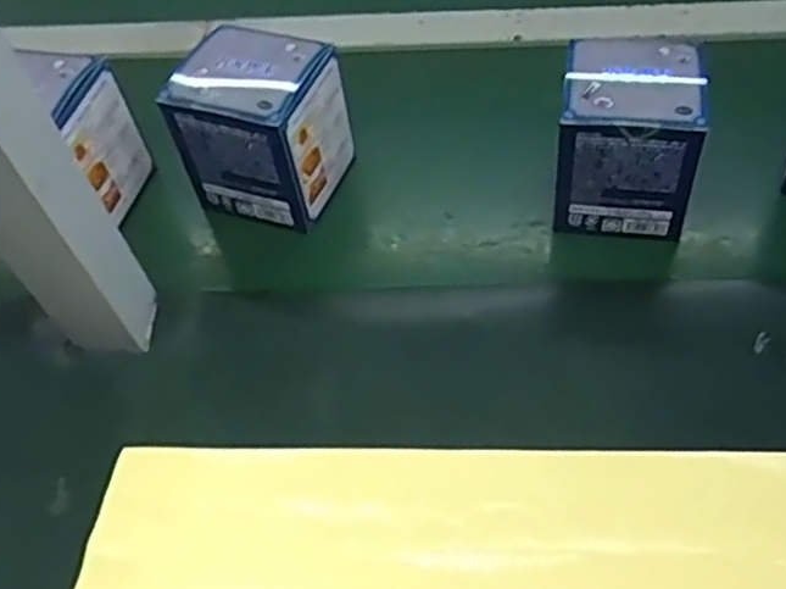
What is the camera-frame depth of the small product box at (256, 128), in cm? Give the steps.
Edge pixels: (257, 29), (257, 220)
Actual size across the view ≈ 12.2 cm
Size in pixels = 220 - 29 = 191 px
Focal length ≈ 780 px
Depth = focal length · actual size / size in pixels = 780 · 12.2 / 191 = 49.8 cm
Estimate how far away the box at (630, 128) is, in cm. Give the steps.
Edge pixels: (630, 39), (630, 236)
Actual size across the view ≈ 12.2 cm
Size in pixels = 236 - 39 = 197 px
Depth = focal length · actual size / size in pixels = 780 · 12.2 / 197 = 48.3 cm
